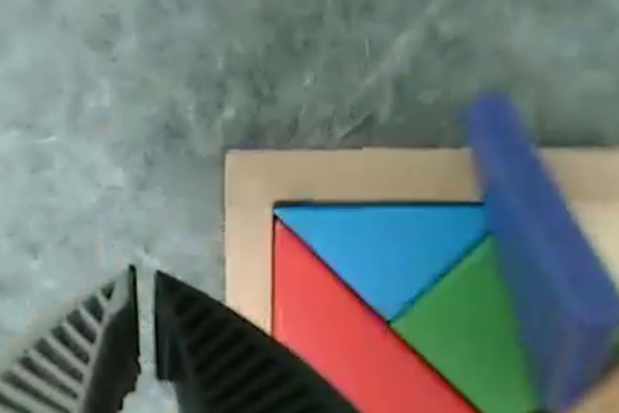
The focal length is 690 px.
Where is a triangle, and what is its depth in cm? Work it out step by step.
Pixel: (387, 252)
Edge pixels: (380, 205), (381, 316)
Span in pixels = sqrt((381 - 380)^2 + (316 - 205)^2) = 111 px
True span: about 2.4 cm
Depth = focal length * true span / span in pixels = 690 * 2.4 / 111 = 14.9 cm
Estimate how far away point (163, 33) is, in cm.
15.0
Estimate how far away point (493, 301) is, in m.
0.147
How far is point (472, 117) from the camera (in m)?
0.144
